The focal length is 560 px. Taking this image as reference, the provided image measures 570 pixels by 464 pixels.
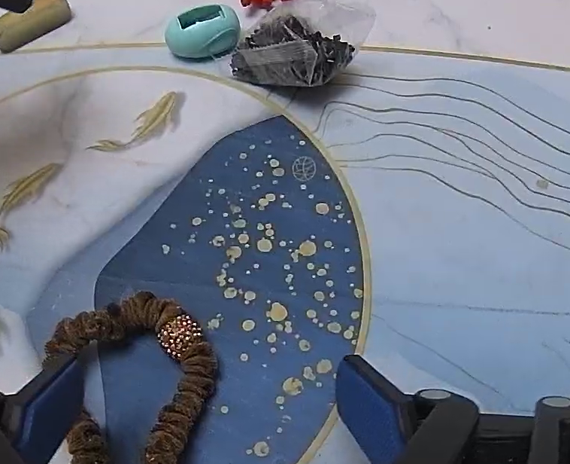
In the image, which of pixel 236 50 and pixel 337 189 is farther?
pixel 236 50

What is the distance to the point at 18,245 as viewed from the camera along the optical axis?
227mm

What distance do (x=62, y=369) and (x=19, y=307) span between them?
0.114m

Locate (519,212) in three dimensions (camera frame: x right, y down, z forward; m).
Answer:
(0.102, -0.008, 0.229)

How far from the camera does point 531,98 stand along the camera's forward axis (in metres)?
0.268

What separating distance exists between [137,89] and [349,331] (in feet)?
0.552

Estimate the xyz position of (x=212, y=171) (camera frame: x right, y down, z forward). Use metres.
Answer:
(-0.032, -0.027, 0.246)

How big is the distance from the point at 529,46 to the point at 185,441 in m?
0.274

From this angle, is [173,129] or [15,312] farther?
[173,129]

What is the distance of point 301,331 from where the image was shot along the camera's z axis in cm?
20.2

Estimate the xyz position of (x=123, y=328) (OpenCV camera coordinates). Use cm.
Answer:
(-5.8, 3.6, 19.8)

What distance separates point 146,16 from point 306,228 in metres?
0.183

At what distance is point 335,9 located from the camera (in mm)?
312

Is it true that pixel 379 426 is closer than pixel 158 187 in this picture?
Yes

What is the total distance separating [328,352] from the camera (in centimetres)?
19.8

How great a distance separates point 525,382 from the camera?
0.615 ft

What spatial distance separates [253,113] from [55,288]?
4.84 inches

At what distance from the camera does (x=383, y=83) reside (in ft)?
0.902

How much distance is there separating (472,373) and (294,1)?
23.4 centimetres

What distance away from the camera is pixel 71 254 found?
0.734ft

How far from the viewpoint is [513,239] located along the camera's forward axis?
221mm

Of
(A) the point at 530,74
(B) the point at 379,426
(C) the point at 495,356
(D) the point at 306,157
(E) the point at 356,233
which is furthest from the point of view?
(A) the point at 530,74

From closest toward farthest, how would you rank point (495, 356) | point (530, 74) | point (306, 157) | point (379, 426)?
point (379, 426), point (495, 356), point (306, 157), point (530, 74)
